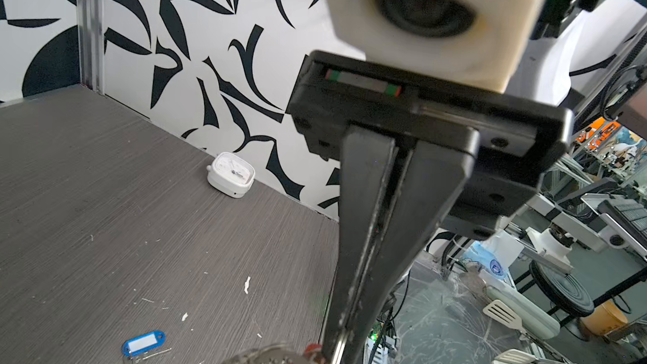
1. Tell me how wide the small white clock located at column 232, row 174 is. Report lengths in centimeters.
Roughly 9.7cm
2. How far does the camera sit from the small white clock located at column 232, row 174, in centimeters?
Roughly 66.6cm
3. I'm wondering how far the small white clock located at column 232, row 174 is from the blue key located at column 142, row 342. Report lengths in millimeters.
Roughly 366mm
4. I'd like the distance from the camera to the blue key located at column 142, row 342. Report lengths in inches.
Roughly 15.5in
